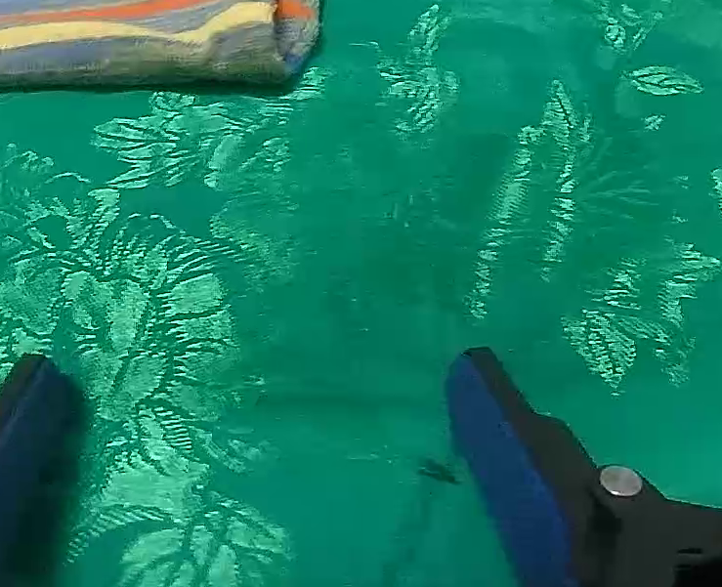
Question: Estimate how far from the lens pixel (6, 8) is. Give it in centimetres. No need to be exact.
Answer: 16 centimetres

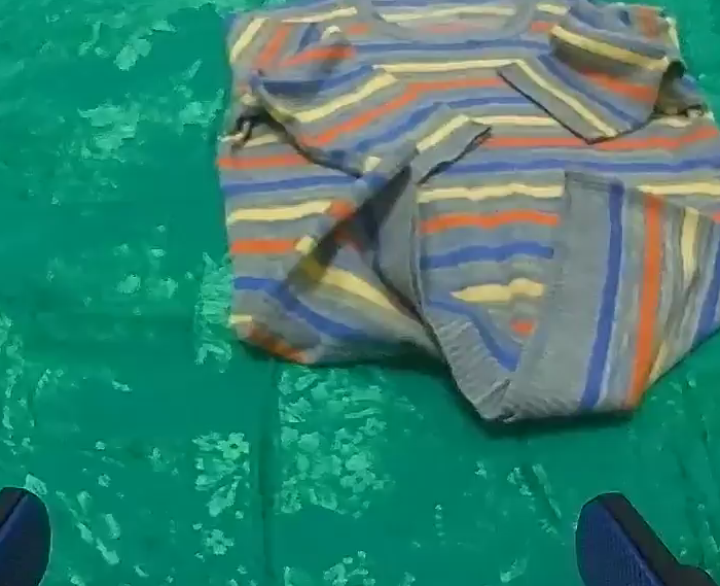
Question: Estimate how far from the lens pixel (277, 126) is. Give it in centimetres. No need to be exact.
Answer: 44 centimetres

